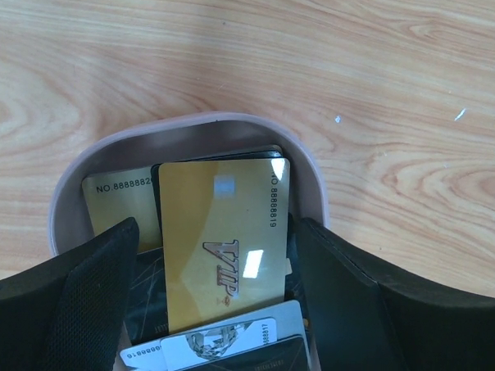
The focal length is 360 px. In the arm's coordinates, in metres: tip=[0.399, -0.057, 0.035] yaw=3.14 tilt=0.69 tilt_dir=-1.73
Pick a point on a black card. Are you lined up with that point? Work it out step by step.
Black card: at (282, 356)
Going straight down, the gripper lands at: (216, 222)
Gap right in the image ≈ 0.032 m
Gap up in the image ≈ -0.066 m
Image right, in the arm's axes = (cos(yaw), sin(yaw)) = (cos(3.14), sin(3.14)) = (-1.000, 0.002)
Image up, in the arm's axes = (-sin(yaw), cos(yaw)) = (-0.002, -1.000)
Move = gap right · image right + gap up · image up = 0.032 · (-1.000, 0.002) + (-0.066) · (-0.002, -1.000) = (-0.032, 0.066) m
Goal = tip + move = (0.399, -0.057) + (-0.032, 0.066) = (0.367, 0.009) m
Distance to move = √((-0.032)² + 0.066²) = 0.073 m
Lined up (within 0.02 m)? 0.073 ≥ 0.02, so no
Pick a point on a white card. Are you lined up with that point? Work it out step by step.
White card: at (197, 346)
Going straight down, the gripper lands at: (216, 222)
Gap right in the image ≈ -0.007 m
Gap up in the image ≈ -0.056 m
Image right, in the arm's axes = (cos(yaw), sin(yaw)) = (cos(3.14), sin(3.14)) = (-1.000, 0.002)
Image up, in the arm's axes = (-sin(yaw), cos(yaw)) = (-0.002, -1.000)
Move = gap right · image right + gap up · image up = -0.007 · (-1.000, 0.002) + (-0.056) · (-0.002, -1.000) = (0.007, 0.056) m
Goal = tip + move = (0.399, -0.057) + (0.007, 0.056) = (0.406, -0.001) m
Distance to move = √(0.007² + 0.056²) = 0.056 m
Lined up (within 0.02 m)? 0.056 ≥ 0.02, so no
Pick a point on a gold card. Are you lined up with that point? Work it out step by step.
Gold card: at (224, 196)
Going straight down, the gripper lands at: (216, 222)
Gap right in the image ≈ 0.003 m
Gap up in the image ≈ 0.012 m
Image right, in the arm's axes = (cos(yaw), sin(yaw)) = (cos(3.14), sin(3.14)) = (-1.000, 0.002)
Image up, in the arm's axes = (-sin(yaw), cos(yaw)) = (-0.002, -1.000)
Move = gap right · image right + gap up · image up = 0.003 · (-1.000, 0.002) + 0.012 · (-0.002, -1.000) = (-0.003, -0.012) m
Goal = tip + move = (0.399, -0.057) + (-0.003, -0.012) = (0.396, -0.069) m
Distance to move = √((-0.003)² + (-0.012)²) = 0.012 m
Lined up (within 0.02 m)? 0.012 < 0.02, so yes
